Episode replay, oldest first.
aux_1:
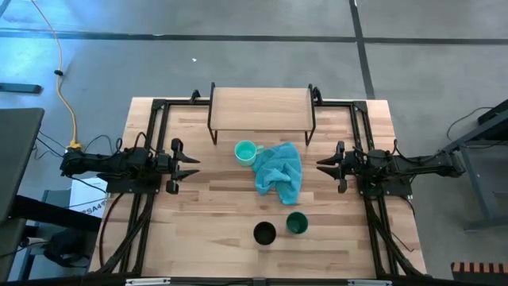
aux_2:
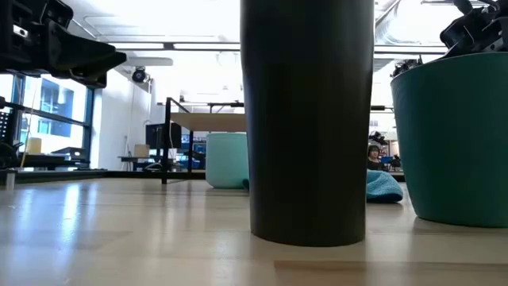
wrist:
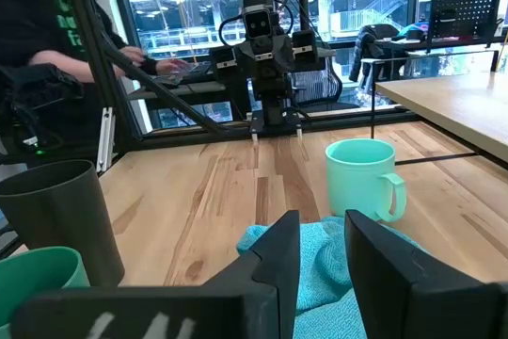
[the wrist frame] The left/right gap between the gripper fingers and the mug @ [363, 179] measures 0.07 meters right.
